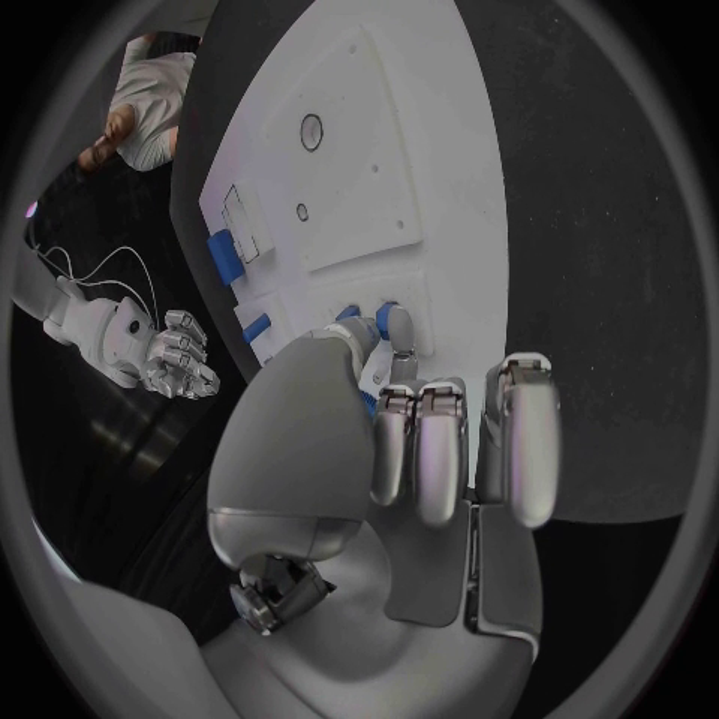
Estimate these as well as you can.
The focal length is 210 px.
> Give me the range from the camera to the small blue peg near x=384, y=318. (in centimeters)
13.6cm
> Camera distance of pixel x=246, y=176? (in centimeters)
15.2cm
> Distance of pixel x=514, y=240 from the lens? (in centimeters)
8.2cm
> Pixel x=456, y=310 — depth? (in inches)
4.8in
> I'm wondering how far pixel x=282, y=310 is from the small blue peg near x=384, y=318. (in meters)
0.149m
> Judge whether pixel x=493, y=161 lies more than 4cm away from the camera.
yes
